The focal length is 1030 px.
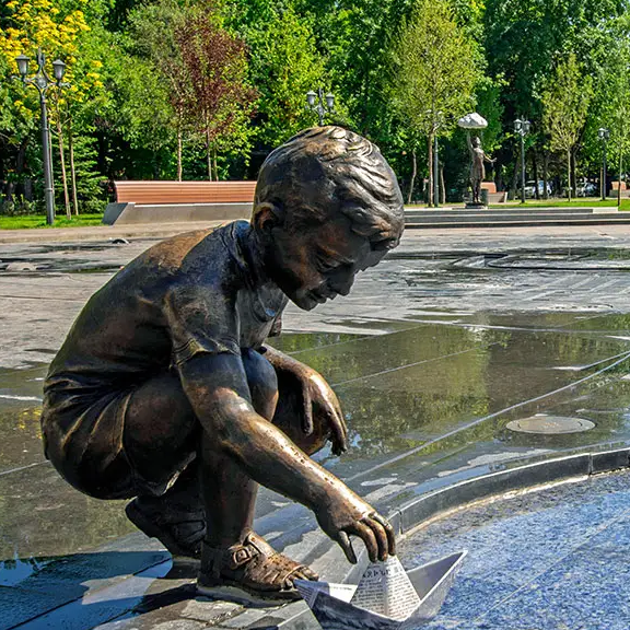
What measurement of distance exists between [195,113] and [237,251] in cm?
3973

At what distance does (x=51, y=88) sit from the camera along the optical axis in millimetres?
34811

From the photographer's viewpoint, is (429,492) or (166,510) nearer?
(166,510)

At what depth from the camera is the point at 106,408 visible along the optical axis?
2.79m

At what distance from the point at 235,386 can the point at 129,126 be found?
44.8 meters

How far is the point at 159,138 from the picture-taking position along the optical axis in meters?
45.5

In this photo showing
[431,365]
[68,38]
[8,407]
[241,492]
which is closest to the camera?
[241,492]

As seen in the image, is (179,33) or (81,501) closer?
(81,501)

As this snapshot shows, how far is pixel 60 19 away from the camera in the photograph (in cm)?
4461

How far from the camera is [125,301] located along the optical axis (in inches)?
108

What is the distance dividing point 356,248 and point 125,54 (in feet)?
159

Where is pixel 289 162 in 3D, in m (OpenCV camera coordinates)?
(-0.06, -0.38, 2.55)

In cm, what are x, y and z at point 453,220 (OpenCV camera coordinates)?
(448, -306, 3368)

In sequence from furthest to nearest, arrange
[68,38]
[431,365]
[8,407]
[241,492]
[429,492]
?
[68,38] → [431,365] → [8,407] → [429,492] → [241,492]

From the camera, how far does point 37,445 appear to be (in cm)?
479

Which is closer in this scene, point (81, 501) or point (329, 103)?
point (81, 501)

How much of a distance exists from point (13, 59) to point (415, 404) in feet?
106

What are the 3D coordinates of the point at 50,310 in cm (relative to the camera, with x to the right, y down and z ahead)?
(-264, -5, 1017)

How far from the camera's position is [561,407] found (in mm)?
5519

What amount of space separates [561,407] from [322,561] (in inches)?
107

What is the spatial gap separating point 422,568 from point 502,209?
36.6 meters

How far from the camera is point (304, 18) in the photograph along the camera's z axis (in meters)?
55.2

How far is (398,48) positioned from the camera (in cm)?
4834
